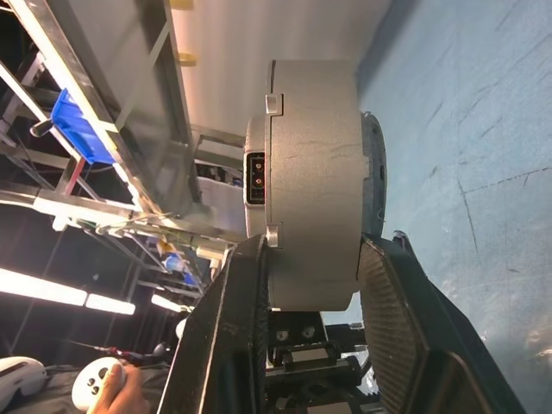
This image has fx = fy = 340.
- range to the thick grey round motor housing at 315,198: 9.1 cm
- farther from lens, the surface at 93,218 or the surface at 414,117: the surface at 93,218
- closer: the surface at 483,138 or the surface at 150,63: the surface at 483,138
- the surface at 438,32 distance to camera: 35.5 cm
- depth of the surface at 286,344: 19.8 cm
